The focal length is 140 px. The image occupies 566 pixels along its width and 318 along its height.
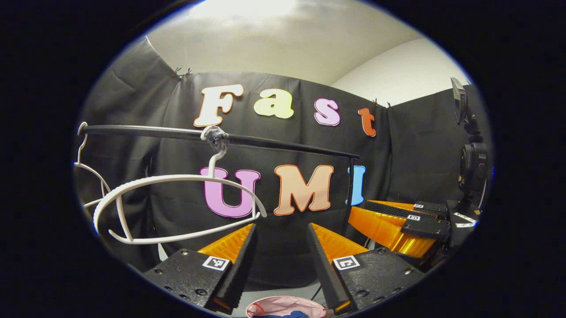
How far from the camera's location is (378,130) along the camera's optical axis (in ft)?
3.091

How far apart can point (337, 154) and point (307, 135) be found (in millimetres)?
404

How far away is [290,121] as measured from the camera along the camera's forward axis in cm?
75.0

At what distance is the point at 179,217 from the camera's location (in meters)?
0.534

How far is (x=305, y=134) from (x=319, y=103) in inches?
11.53

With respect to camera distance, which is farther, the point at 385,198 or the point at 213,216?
the point at 385,198

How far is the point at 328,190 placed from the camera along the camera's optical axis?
2.335 feet

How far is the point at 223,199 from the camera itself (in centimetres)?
61.8

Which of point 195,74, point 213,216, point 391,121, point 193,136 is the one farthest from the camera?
point 391,121

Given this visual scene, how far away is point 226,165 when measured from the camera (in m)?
0.632

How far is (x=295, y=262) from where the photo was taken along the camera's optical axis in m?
0.612

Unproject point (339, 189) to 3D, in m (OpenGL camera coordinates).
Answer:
(0.313, -0.176, -0.737)

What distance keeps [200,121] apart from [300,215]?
2.550 ft

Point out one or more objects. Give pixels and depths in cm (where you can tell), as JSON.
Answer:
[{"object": "white hanger", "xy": [177, 207]}, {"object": "hamper", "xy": [253, 309]}, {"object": "clothes", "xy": [292, 317]}, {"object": "dark rail", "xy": [265, 142], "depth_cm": 24.5}, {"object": "black cloth wall", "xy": [283, 238], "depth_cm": 62.1}, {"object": "stand", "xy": [471, 163]}]

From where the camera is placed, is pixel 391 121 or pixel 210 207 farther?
pixel 391 121

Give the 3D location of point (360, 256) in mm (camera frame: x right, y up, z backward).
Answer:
(53, -74, -66)

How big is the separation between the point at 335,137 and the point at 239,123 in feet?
1.859

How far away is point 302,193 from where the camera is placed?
0.670 meters
